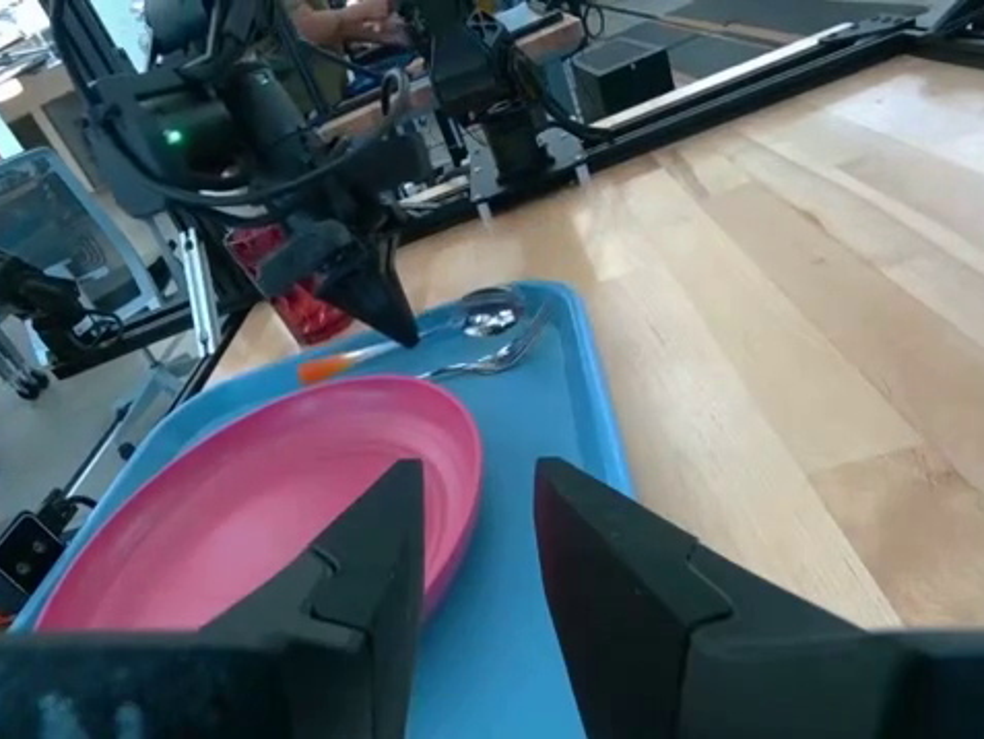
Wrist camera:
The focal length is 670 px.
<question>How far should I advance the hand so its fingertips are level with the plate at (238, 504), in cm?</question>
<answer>About 26.6 centimetres.</answer>
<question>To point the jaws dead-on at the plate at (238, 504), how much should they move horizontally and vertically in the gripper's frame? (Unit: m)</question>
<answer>Left by 0.131 metres / down by 0.169 metres.</answer>
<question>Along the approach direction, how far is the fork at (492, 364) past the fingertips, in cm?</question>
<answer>About 32.9 centimetres.</answer>
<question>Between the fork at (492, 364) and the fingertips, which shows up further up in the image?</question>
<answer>The fork at (492, 364).</answer>
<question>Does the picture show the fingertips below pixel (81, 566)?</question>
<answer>No.</answer>
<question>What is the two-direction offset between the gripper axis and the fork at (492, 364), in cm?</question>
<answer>Right by 3.2 centimetres / down by 9.8 centimetres.</answer>
